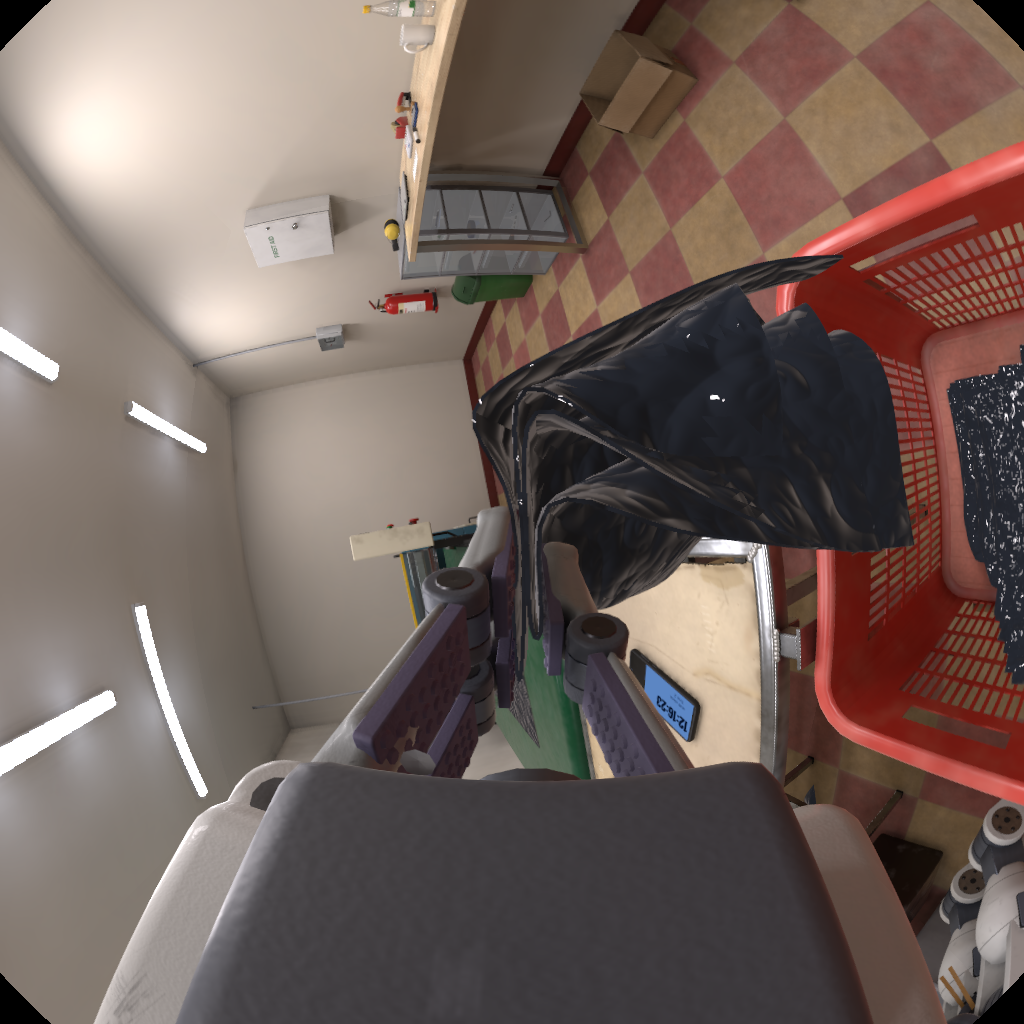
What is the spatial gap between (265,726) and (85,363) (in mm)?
3172

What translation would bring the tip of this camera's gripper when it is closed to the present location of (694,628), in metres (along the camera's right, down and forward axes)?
(0.215, 0.116, 0.325)

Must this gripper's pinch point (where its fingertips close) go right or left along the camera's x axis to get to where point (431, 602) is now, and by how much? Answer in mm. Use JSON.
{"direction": "left", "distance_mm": 22}

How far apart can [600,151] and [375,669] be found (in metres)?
4.45

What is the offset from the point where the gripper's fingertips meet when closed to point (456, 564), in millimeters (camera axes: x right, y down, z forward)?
(-308, 262, 2112)

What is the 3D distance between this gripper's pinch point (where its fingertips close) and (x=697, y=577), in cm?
37.6

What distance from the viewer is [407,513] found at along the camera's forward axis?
13.243 ft

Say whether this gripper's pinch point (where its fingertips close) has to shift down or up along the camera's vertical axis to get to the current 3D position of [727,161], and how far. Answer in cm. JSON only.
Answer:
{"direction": "up", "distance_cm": 113.9}

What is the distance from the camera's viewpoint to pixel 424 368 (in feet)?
13.74

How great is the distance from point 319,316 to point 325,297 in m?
0.27

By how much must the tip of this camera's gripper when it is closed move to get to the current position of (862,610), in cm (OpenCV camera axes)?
(32.6, 6.8, 15.6)

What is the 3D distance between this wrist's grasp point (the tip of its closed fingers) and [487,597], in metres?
0.04

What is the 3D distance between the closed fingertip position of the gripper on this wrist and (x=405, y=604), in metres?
4.07

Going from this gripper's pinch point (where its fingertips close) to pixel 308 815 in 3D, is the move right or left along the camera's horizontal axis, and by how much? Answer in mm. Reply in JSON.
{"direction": "left", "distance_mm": 16}

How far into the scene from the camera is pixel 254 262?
187.3 cm

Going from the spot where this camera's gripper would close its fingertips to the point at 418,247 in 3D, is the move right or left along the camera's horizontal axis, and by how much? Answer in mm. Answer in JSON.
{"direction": "left", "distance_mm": 414}

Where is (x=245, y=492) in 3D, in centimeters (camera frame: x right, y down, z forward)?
(-268.7, -19.7, 359.4)

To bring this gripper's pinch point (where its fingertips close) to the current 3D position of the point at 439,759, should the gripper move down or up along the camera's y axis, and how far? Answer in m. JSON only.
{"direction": "down", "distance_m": 0.025}

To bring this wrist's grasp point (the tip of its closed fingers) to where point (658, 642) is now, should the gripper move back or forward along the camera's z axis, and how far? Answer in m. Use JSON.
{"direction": "forward", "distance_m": 0.406}

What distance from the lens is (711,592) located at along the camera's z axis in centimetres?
41.9
